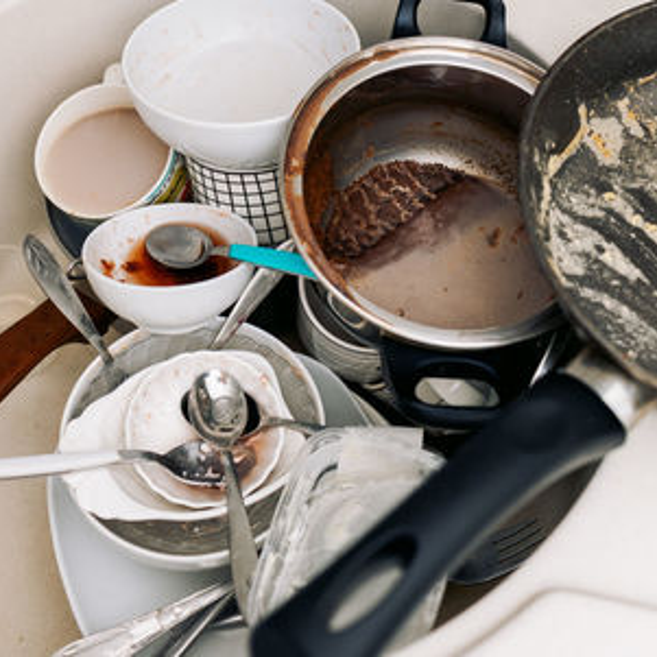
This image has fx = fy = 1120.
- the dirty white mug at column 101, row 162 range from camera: 67 cm
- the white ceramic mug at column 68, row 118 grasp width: 9 cm
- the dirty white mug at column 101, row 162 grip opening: 10 cm
